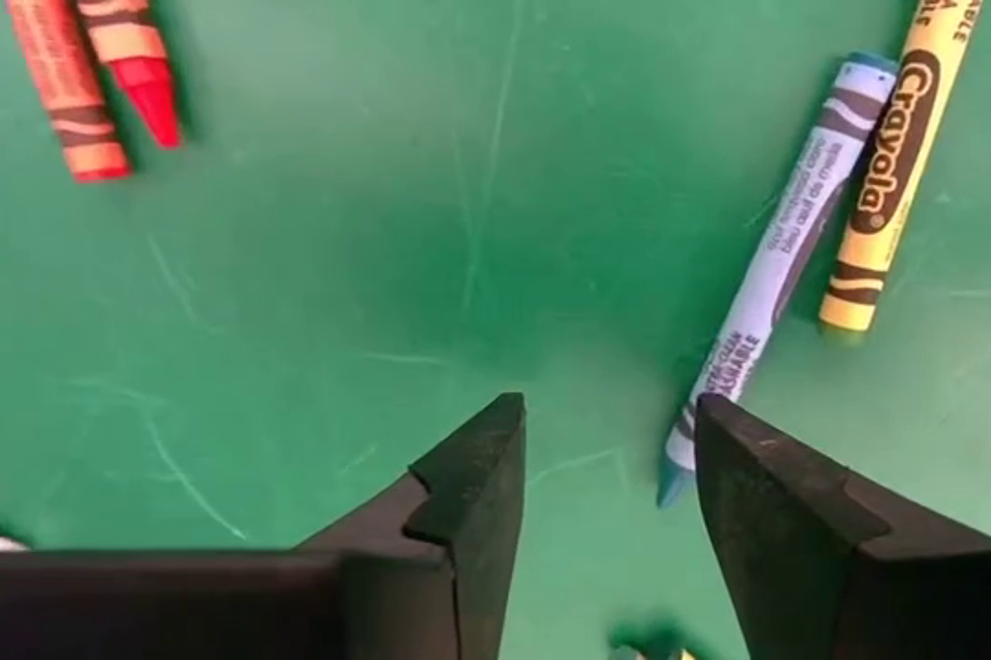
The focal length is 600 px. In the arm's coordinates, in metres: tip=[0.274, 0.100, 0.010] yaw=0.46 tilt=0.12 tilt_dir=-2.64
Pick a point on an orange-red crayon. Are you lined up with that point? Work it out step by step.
Orange-red crayon: at (48, 52)
Going straight down, the gripper lands at: (626, 392)
Error right in the picture ≈ -0.100 m
Error up in the picture ≈ 0.063 m
Picture right, in the arm's axes = (cos(yaw), sin(yaw)) = (cos(0.46), sin(0.46)) = (0.896, 0.444)
Picture up, in the arm's axes = (-sin(yaw), cos(yaw)) = (-0.444, 0.896)
Move = error right × picture right + error up × picture up = -0.100 × (0.896, 0.444) + 0.063 × (-0.444, 0.896) = (-0.118, 0.012) m
Goal = tip + move = (0.274, 0.100) + (-0.118, 0.012) = (0.156, 0.112) m
Distance to move = √((-0.118)² + 0.012²) = 0.119 m
Lined up (within 0.02 m)? 0.119 ≥ 0.02, so no
